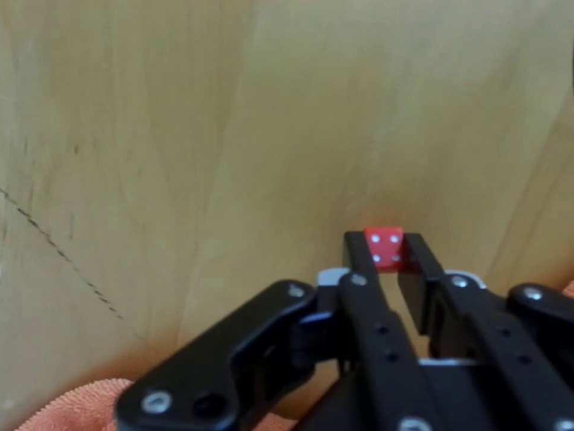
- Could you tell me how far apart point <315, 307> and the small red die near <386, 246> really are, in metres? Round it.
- Close to 0.05 m.
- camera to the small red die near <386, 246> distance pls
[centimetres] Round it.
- 16 cm, roughly.
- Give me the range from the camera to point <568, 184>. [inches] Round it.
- Somewhere near 7 in.
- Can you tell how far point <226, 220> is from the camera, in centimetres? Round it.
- It's 18 cm away.
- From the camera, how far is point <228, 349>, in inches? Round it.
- Close to 4 in.
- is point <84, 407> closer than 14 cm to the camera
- No
